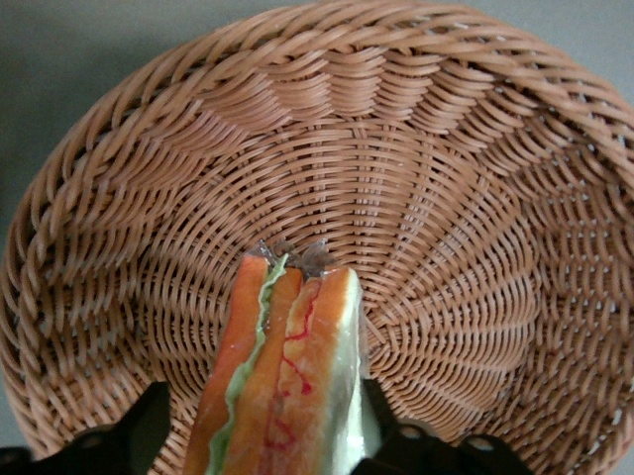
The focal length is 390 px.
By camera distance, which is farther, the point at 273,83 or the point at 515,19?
the point at 515,19

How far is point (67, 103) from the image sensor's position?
162 mm

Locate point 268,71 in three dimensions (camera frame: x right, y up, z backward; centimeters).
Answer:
(-1.7, 5.8, -12.9)

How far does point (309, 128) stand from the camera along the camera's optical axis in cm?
16.0

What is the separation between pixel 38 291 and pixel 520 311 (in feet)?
0.726

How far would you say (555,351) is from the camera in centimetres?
20.4

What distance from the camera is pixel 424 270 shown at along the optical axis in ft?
0.620

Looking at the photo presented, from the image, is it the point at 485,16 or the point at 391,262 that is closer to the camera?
the point at 485,16

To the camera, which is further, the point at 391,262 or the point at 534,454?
the point at 534,454

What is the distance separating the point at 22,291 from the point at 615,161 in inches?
8.89

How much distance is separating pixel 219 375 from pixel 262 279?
0.043 meters

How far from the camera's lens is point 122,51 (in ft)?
0.515

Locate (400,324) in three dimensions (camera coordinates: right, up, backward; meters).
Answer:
(0.042, -0.042, -0.197)

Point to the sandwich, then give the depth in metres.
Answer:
(288, 371), 0.131 metres

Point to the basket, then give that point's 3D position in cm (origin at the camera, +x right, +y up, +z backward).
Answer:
[416,168], at (4.3, 3.3, -17.2)

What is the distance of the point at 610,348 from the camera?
0.606 feet

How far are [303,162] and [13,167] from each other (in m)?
0.129

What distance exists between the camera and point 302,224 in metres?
0.177

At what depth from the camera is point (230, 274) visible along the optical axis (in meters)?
0.183
